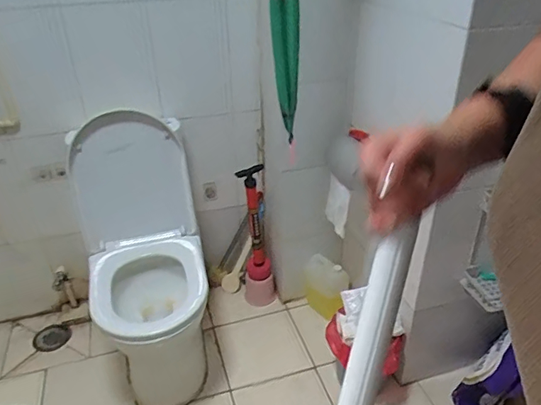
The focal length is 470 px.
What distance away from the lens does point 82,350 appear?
1.71m

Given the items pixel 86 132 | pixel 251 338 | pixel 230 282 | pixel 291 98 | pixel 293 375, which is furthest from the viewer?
pixel 230 282

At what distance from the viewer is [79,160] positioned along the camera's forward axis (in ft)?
4.93

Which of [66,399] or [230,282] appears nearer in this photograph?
[66,399]

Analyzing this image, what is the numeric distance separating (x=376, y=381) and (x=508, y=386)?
99.2cm

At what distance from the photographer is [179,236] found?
1572mm

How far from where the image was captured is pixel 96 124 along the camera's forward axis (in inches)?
55.21

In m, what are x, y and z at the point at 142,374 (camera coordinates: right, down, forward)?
(-0.415, 0.559, 1.536)

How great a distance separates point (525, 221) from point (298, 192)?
1.56 m

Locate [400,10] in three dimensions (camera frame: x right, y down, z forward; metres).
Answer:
(0.412, -0.608, 1.494)

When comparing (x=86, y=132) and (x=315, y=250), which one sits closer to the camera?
(x=86, y=132)

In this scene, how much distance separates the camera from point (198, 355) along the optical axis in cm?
168.2

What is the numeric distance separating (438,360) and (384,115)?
79.8cm

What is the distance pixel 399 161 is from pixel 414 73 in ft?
4.28

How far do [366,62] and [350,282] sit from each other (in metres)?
0.80

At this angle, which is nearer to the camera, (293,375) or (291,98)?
(291,98)

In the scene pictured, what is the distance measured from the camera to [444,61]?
1602 mm

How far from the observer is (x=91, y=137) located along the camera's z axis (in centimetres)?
143.6

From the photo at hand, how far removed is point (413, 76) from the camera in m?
1.58

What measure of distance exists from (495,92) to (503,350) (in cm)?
101.8

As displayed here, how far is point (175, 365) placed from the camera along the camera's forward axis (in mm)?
1605

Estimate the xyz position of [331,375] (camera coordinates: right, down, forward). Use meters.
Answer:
(0.197, 0.562, 1.532)

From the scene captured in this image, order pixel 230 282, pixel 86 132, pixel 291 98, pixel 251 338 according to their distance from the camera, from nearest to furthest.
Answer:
pixel 291 98 → pixel 86 132 → pixel 251 338 → pixel 230 282
